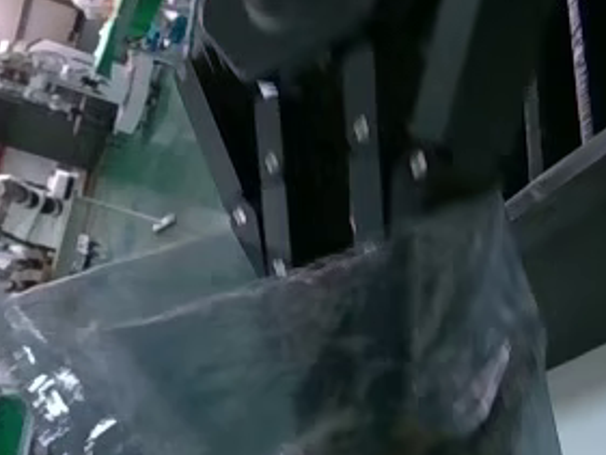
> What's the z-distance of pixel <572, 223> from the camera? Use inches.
About 17.9in from the camera.
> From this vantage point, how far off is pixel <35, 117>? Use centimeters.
792.7cm or so.
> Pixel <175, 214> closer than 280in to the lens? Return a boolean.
True
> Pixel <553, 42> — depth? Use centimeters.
54.2cm or so.
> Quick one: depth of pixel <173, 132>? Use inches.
Close to 231.5in.
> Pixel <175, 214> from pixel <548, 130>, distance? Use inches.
approx 184.6in
